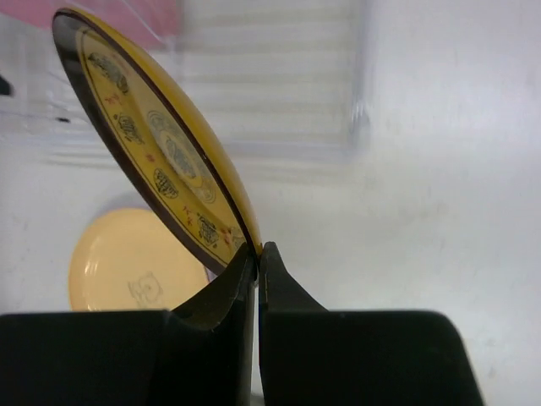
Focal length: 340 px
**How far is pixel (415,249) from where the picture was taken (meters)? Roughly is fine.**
0.32 m.

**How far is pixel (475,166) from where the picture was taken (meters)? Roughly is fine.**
0.30 m.

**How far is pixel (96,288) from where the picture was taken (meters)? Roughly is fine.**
0.41 m.

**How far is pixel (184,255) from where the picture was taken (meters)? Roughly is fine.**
0.38 m.

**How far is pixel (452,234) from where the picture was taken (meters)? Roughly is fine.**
0.31 m.

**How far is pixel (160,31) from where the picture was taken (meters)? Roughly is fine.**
0.37 m.

